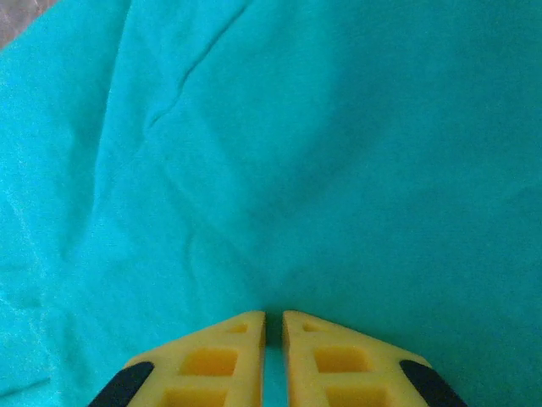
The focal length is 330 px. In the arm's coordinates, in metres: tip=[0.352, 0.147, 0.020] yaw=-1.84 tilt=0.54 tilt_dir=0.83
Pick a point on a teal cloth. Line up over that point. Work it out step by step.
Teal cloth: pixel (326, 158)
Where the gripper would land: (275, 325)
Offset right in the image ≈ 0.013 m
Offset up in the image ≈ 0.047 m
Image right, in the arm's axes = (cos(yaw), sin(yaw)) = (cos(-1.84), sin(-1.84)) = (-0.266, -0.964)
Image up, in the arm's axes = (-sin(yaw), cos(yaw)) = (0.964, -0.266)
Move = offset right × image right + offset up × image up = 0.013 × (-0.266, -0.964) + 0.047 × (0.964, -0.266) = (0.042, -0.025) m
New position = tip + move = (0.352, 0.147) + (0.042, -0.025) = (0.394, 0.122) m
Length of the move = √(0.042² + (-0.025)²) = 0.049 m
Lined up already (within 0.02 m)? 0.049 ≥ 0.02, so no
